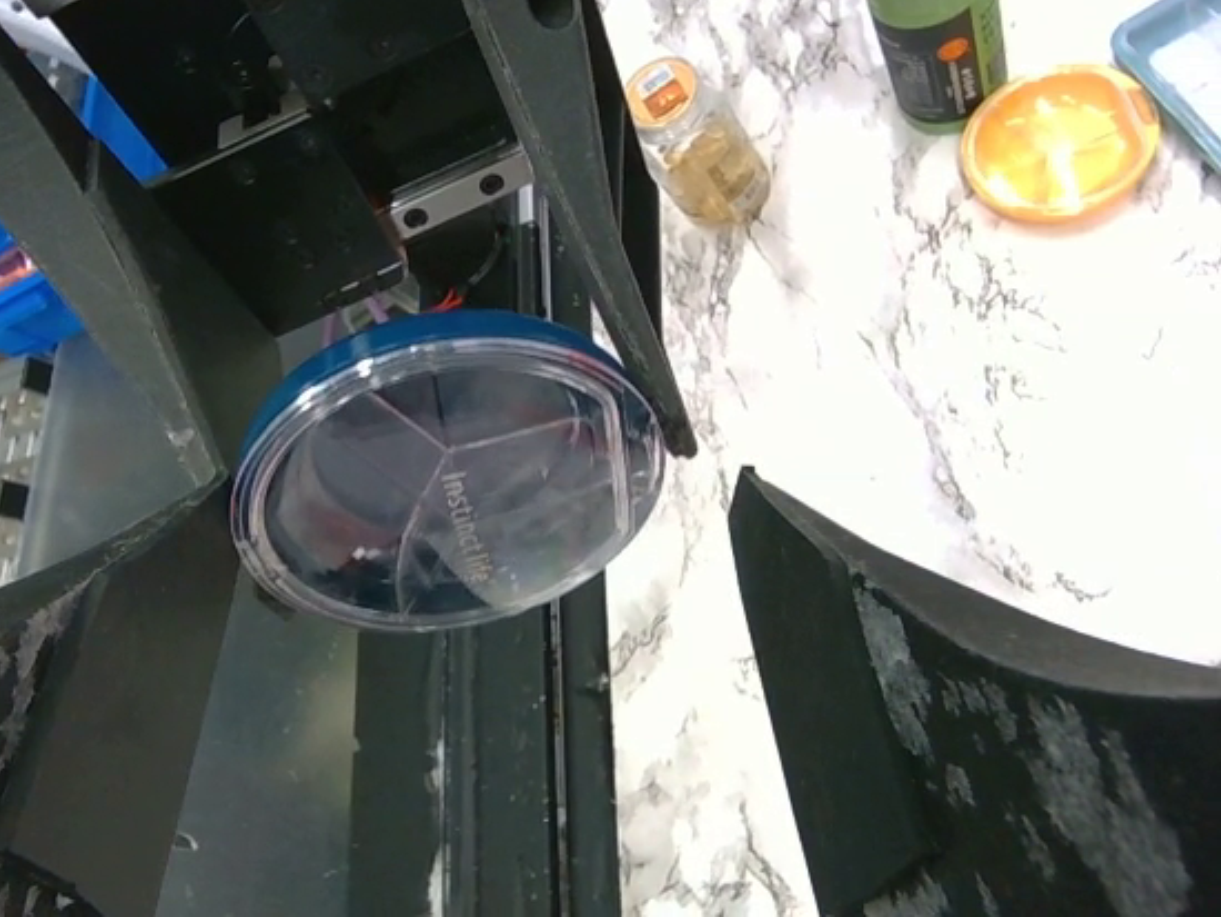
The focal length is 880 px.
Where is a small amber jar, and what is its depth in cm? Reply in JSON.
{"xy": [698, 143], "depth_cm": 41.3}
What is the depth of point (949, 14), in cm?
35.2
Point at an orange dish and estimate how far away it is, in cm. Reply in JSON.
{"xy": [1060, 143], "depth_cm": 38.4}
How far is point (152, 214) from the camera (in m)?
0.171
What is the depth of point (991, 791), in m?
0.069
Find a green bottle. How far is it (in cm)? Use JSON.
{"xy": [935, 7], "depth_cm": 35.0}
